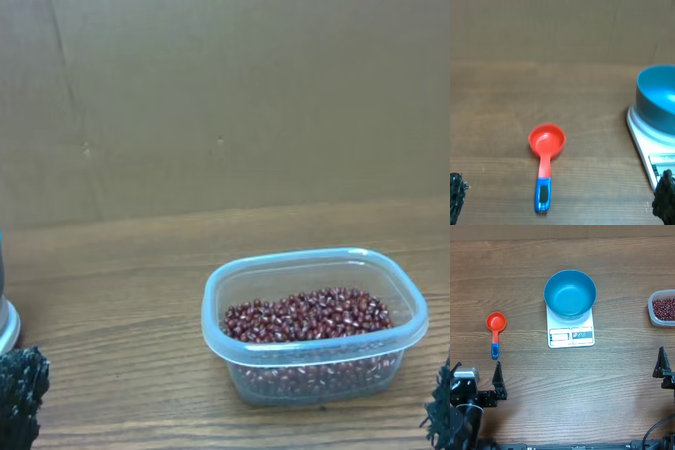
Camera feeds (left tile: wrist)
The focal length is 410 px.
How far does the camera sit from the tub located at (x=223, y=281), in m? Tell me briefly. It's 0.334 m away.
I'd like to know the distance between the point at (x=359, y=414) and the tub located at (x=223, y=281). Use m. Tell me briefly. ~0.141 m
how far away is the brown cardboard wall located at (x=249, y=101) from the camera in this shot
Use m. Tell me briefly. Depth: 0.560 m.
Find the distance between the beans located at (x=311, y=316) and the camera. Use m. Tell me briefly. Looks like 0.323 m.
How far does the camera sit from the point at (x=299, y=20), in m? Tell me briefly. About 0.514 m from the camera.
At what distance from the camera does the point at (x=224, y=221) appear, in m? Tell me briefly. Roughly 0.595 m from the viewpoint.
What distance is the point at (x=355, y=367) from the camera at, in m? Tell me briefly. About 0.270 m.
